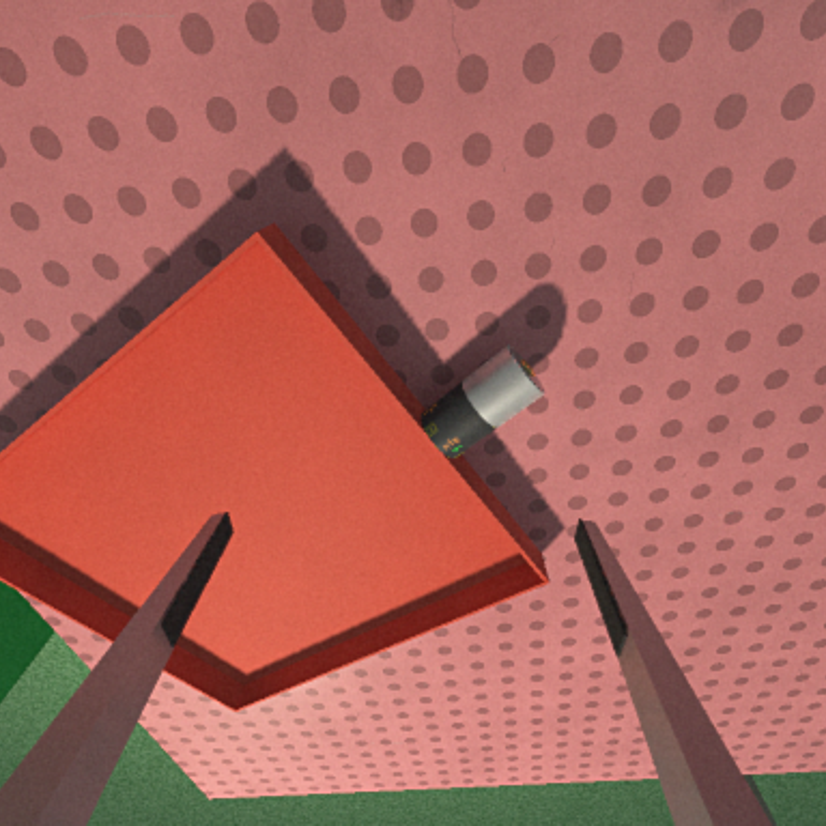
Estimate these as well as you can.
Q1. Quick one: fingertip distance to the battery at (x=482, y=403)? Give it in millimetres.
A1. About 82 mm from the battery at (x=482, y=403).

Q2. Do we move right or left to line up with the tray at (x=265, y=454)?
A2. Pretty sure it's left.

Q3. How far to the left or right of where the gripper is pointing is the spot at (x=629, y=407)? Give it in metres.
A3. Looks like 0.102 m to the right.

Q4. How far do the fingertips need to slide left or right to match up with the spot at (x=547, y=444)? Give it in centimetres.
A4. For the spot at (x=547, y=444): 6.6 cm to the right.

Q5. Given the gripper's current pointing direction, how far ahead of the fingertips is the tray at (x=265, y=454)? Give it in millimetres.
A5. About 97 mm along the axis.

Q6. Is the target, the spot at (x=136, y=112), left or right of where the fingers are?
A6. Left, no doubt.

